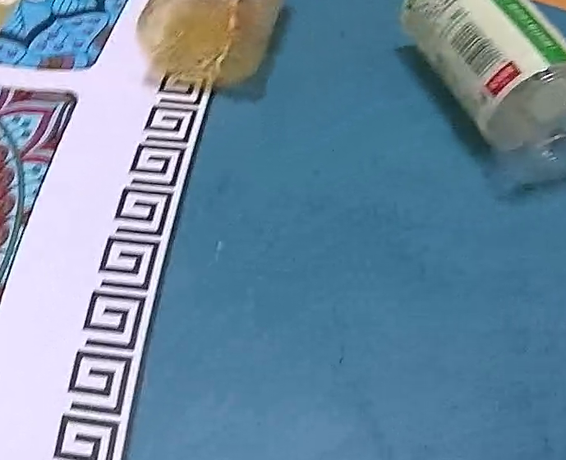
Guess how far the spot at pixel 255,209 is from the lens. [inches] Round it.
10

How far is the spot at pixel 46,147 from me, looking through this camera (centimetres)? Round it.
27

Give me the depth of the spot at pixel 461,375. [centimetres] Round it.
22

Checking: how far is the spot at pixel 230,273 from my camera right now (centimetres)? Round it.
24

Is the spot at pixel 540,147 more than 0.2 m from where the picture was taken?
yes

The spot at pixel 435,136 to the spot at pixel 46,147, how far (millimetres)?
183

